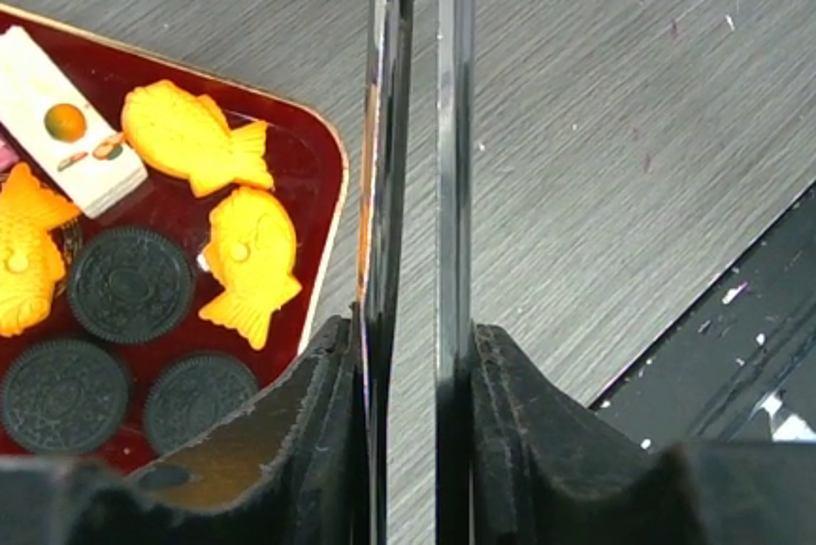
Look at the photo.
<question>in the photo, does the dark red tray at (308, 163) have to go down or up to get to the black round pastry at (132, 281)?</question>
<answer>Down.</answer>
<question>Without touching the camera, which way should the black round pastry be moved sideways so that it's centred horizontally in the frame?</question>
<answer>Right.</answer>
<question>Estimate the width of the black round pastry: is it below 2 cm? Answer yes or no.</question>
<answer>No.</answer>
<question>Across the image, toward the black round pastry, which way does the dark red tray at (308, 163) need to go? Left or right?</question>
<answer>Left.</answer>
